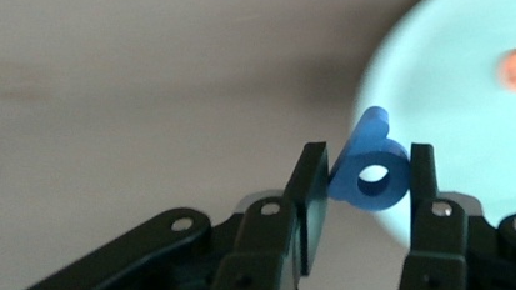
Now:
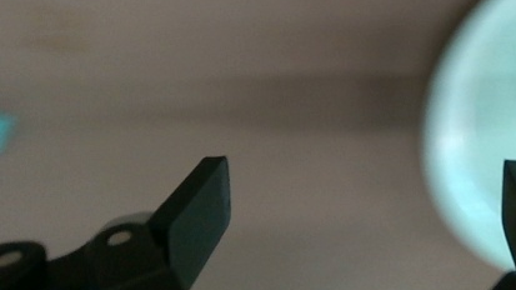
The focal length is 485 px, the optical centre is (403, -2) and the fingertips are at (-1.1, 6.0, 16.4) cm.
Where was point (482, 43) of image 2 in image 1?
[404, 52]
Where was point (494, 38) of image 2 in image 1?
[413, 51]
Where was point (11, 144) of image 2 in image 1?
out of view
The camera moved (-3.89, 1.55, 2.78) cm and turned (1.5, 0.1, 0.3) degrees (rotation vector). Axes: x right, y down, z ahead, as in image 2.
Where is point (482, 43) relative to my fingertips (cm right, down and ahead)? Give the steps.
Match in image 1: (404, 52)
Lens distortion: small
With the camera's turn undone = (404, 52) rotated by (-1.5, -0.1, -0.3) degrees = (403, 65)
Shift in x = 403 - 482 = -79 px
Pixels from centre = 403 - 403 = 0 px
Depth = (focal length × move right - pixels from centre × move ahead) / shift = (485 × (-3.89) - 0 × 2.78) / (-79) = (-1886.65 - 0) / (-79) = -1886.65 / (-79) = 23.9 cm
Right of the camera = (x - centre x) × depth / focal length = (482 - 403) × 23.9 / 485 = 3.9 cm
Down from the camera = (y - centre y) × depth / focal length = (43 - (-2)) × 23.9 / 485 = 2.2 cm
Offset = (right, down, depth) - fingertips = (3.9, 2.2, 23.9) - (-1.1, 6.0, 16.4) = (5.0, -3.8, 7.5) cm
Would the fingertips close on that exact spot? no
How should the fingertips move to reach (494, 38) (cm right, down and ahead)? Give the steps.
Match in image 1: (413, 51)
Lens distortion: small
With the camera's turn undone = (413, 51) rotated by (-1.5, -0.1, -0.3) degrees = (412, 64)
Shift in x = 412 - 494 = -82 px
Pixels from centre = 412 - 403 = 9 px
Depth = (focal length × move right - pixels from centre × move ahead) / shift = (485 × (-3.89) - 9 × 2.78) / (-82) = (-1886.65 - 25.02) / (-82) = -1911.67 / (-82) = 23.3 cm
Right of the camera = (x - centre x) × depth / focal length = (494 - 403) × 23.3 / 485 = 4.4 cm
Down from the camera = (y - centre y) × depth / focal length = (38 - (-2)) × 23.3 / 485 = 1.9 cm
Offset = (right, down, depth) - fingertips = (4.4, 1.9, 23.3) - (-1.1, 6.0, 16.4) = (5.5, -4.1, 6.9) cm
Would the fingertips close on that exact spot? no
